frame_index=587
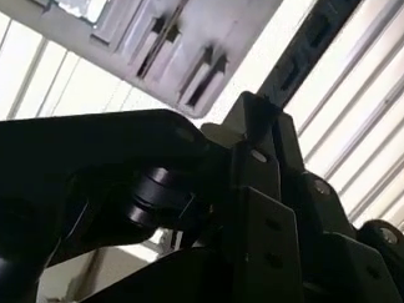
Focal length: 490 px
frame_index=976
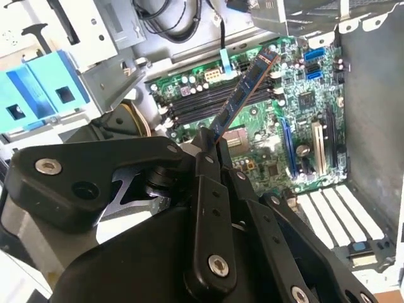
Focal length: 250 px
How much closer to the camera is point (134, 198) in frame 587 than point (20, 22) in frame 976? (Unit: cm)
5.6 cm

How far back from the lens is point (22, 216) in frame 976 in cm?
6.6 cm

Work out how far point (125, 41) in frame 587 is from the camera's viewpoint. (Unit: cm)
30.8 cm

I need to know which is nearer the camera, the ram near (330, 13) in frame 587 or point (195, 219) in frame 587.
point (195, 219) in frame 587

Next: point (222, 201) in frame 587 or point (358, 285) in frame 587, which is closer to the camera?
point (358, 285) in frame 587

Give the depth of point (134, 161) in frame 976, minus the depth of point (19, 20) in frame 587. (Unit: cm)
-22.2 cm

